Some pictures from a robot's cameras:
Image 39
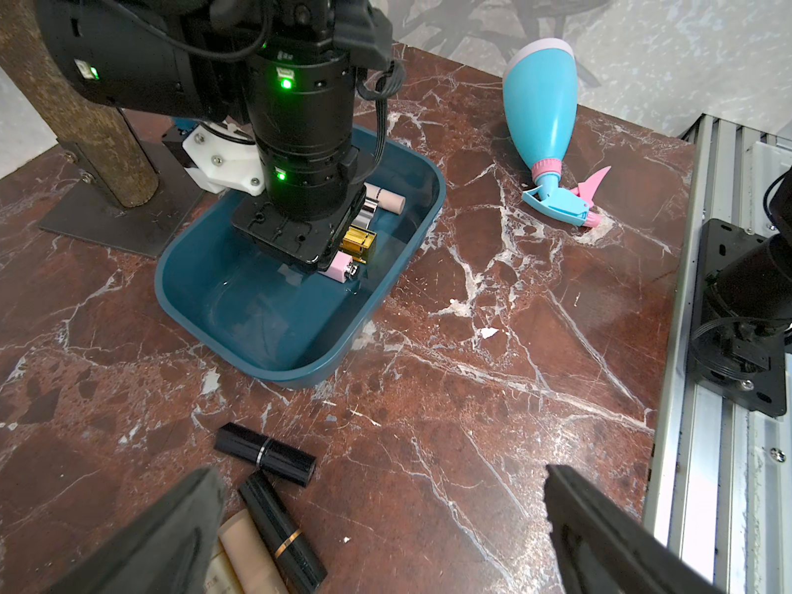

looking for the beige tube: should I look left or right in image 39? left
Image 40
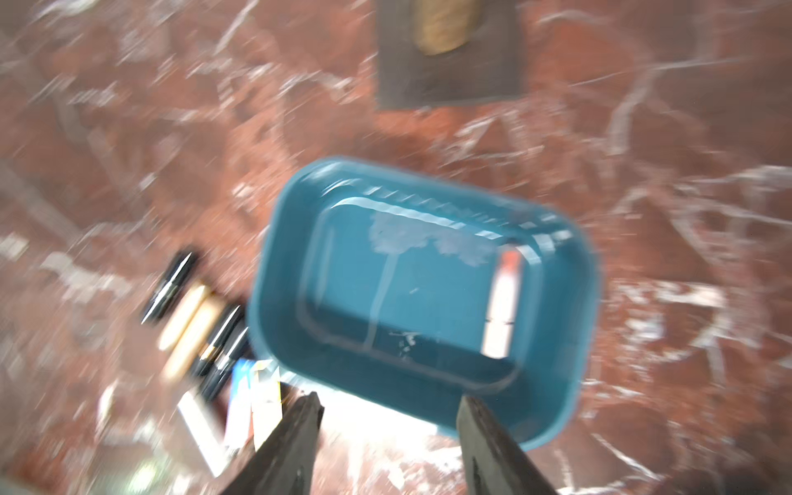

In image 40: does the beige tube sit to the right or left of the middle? left
